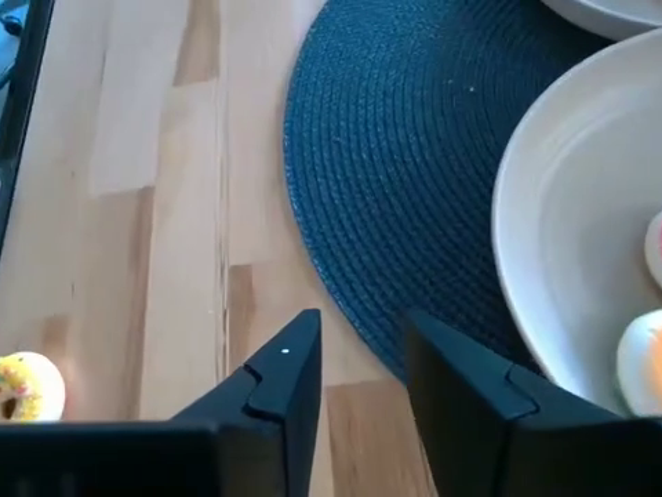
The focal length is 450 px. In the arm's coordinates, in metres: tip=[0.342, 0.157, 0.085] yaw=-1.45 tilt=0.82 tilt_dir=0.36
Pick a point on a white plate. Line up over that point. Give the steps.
White plate: pixel (636, 137)
Going straight down, the gripper lands at: (403, 379)
Error right in the picture ≈ 0.114 m
Error up in the picture ≈ 0.103 m
Picture right, in the arm's axes = (cos(yaw), sin(yaw)) = (cos(-1.45), sin(-1.45)) = (0.121, -0.993)
Picture up, in the arm's axes = (-sin(yaw), cos(yaw)) = (0.993, 0.121)
Move = error right × picture right + error up × picture up = 0.114 × (0.121, -0.993) + 0.103 × (0.993, 0.121) = (0.116, -0.101) m
Goal = tip + move = (0.342, 0.157) + (0.116, -0.101) = (0.458, 0.056) m
Length of the move = √(0.116² + (-0.101)²) = 0.154 m
Lined up to begin with (within 0.02 m)? 0.154 ≥ 0.02, so no
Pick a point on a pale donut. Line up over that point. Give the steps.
Pale donut: pixel (13, 392)
Going straight down, the gripper lands at: (403, 379)
Error right in the picture ≈ -0.173 m
Error up in the picture ≈ -0.004 m
Picture right, in the arm's axes = (cos(yaw), sin(yaw)) = (cos(-1.45), sin(-1.45)) = (0.121, -0.993)
Picture up, in the arm's axes = (-sin(yaw), cos(yaw)) = (0.993, 0.121)
Move = error right × picture right + error up × picture up = -0.173 × (0.121, -0.993) + (-0.004) × (0.993, 0.121) = (-0.025, 0.171) m
Goal = tip + move = (0.342, 0.157) + (-0.025, 0.171) = (0.317, 0.328) m
Length of the move = √((-0.025)² + 0.171²) = 0.173 m
Lined up to begin with (within 0.02 m)? 0.173 ≥ 0.02, so no
